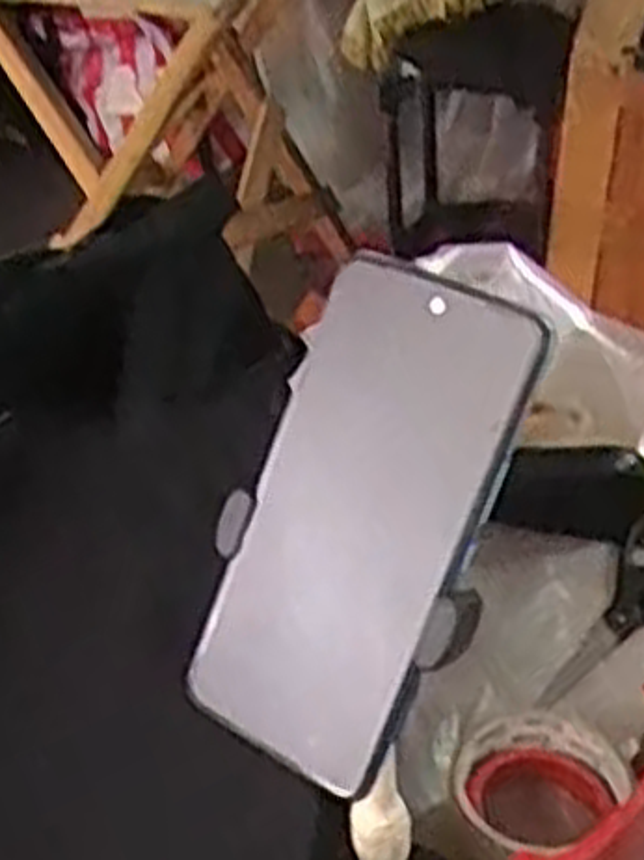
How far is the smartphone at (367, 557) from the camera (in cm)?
42.1
